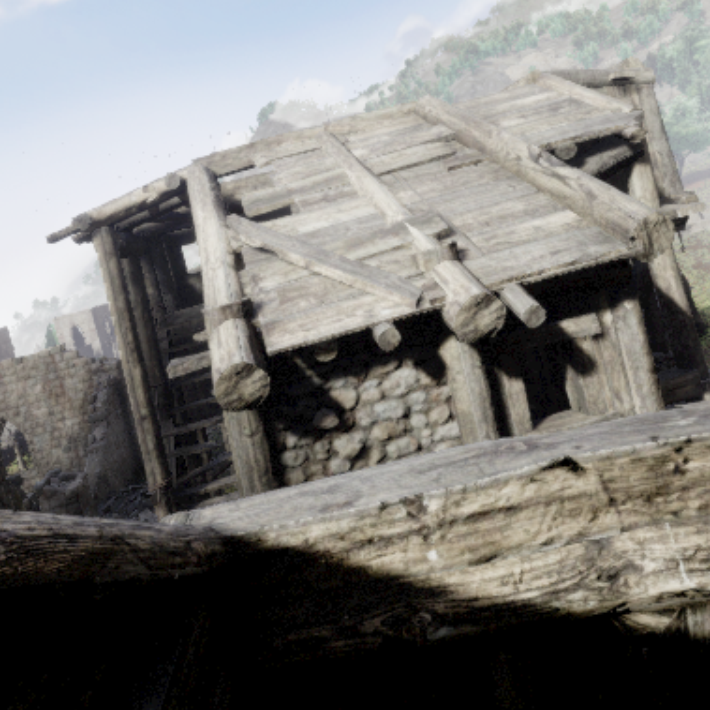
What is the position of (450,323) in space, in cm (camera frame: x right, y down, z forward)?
(98, -35, 641)

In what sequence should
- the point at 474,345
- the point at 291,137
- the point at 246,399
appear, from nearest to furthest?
the point at 246,399
the point at 474,345
the point at 291,137

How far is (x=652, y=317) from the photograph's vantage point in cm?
1821

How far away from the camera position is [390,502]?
291 cm

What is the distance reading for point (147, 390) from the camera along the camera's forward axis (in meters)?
11.4

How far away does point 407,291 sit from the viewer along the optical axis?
260 inches

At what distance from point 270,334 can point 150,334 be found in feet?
26.0

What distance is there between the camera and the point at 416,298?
6.44 metres

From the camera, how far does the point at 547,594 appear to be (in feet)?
9.72

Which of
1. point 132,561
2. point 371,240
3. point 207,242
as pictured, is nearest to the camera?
point 132,561

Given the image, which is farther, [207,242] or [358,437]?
[207,242]

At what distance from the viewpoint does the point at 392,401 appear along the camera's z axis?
712 cm

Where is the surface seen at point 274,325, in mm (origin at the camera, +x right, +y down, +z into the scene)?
(-893, -336, 6565)

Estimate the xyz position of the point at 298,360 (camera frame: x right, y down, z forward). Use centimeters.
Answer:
(-65, 5, 686)

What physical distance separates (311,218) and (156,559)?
701 centimetres

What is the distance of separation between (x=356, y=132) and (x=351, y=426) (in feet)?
21.1

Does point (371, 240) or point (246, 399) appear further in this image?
point (371, 240)

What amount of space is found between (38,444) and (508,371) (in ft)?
95.3

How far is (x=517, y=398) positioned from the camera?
7.51 meters

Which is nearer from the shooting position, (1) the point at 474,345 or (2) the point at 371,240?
(1) the point at 474,345

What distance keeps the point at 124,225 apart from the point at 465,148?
7739 millimetres

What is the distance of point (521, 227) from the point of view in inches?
297

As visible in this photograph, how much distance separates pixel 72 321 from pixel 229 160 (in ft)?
241
